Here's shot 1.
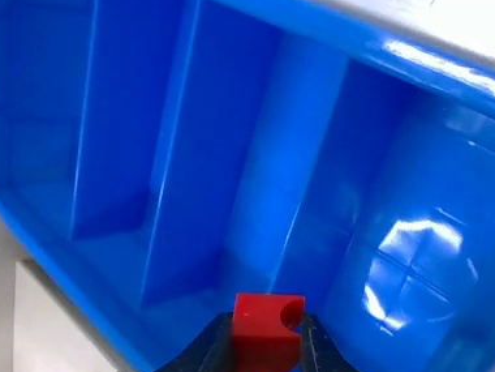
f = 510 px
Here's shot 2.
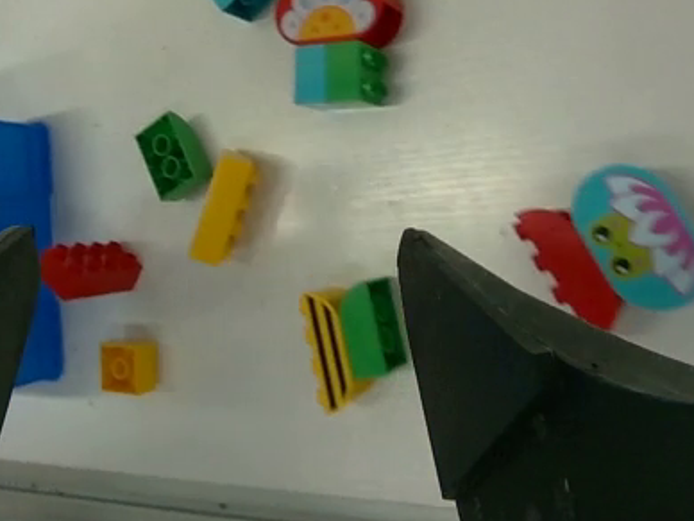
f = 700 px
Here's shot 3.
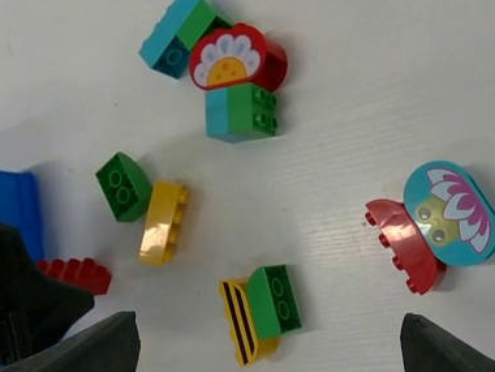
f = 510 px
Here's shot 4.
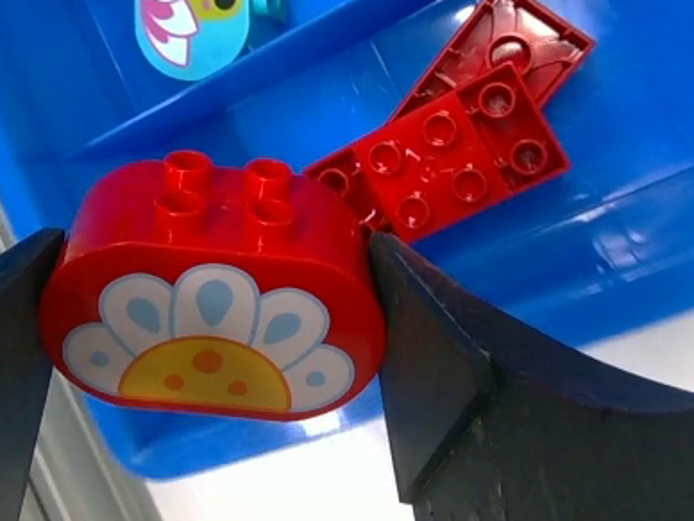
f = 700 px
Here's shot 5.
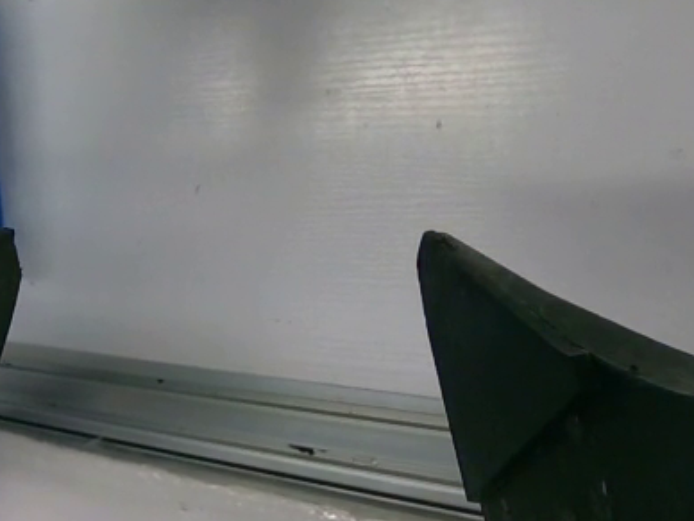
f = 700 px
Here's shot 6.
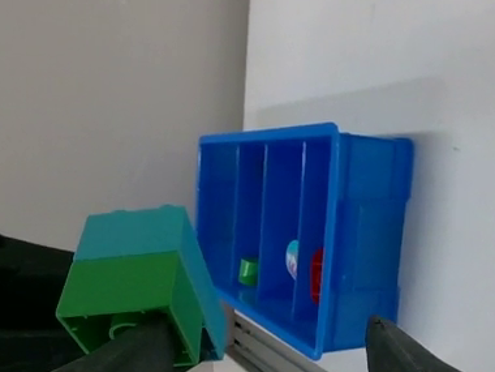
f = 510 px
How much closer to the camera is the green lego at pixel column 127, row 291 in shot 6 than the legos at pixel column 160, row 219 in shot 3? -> 24.5 cm
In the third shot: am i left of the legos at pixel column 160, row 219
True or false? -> false
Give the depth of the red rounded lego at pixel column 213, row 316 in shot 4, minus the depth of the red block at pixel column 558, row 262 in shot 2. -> -18.4 cm
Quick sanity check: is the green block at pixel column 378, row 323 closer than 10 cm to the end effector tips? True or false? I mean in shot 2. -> false
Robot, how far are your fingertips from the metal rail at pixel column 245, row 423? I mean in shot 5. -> approximately 30.7 cm
